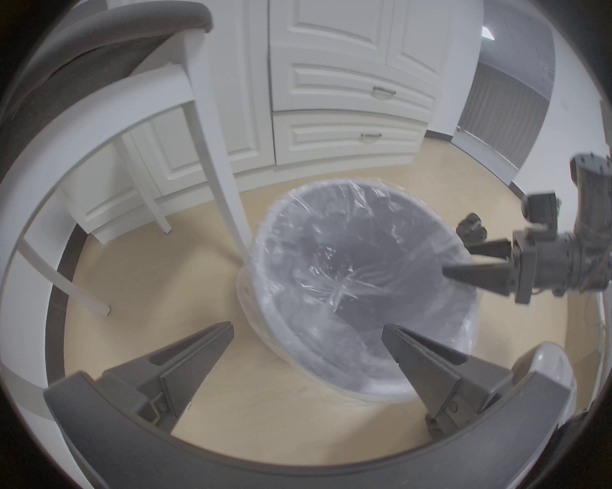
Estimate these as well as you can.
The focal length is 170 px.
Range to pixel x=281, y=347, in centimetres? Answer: 9 centimetres
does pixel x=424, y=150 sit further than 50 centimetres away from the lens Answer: Yep
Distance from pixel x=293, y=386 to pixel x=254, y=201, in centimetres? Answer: 53 centimetres
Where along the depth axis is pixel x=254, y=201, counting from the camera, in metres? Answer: 0.55 metres
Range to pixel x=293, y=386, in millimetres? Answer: 246 millimetres
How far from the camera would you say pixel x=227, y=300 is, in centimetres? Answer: 34 centimetres
